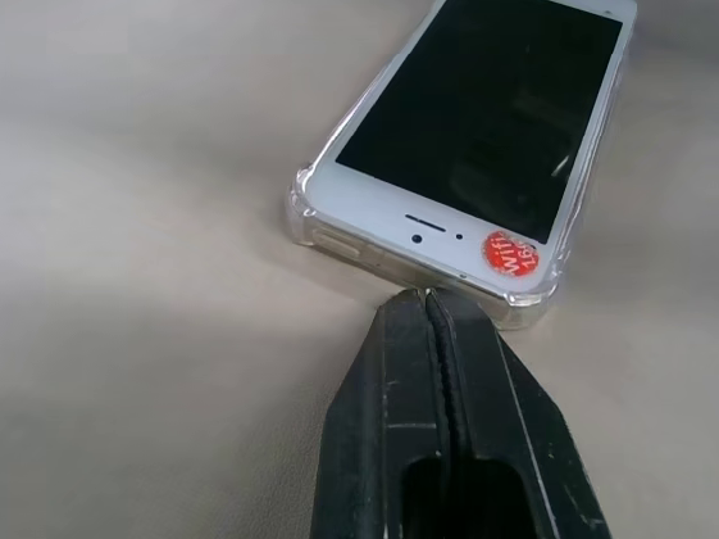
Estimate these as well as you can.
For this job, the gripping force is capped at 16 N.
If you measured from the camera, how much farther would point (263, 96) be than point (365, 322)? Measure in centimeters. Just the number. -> 2.3
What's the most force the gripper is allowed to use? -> The gripping force is capped at 16 N.
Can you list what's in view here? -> There is a white smartphone in a clear case with a red round sticker on it, a dark gripper, and a pale greyish surface underneath.
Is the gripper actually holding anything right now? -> No, its jaws look closed with nothing between them, and their tips are right by the end of the phone.
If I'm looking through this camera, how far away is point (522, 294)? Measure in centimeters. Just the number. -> 10.0
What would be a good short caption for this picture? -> Gripper nosing up to a phone
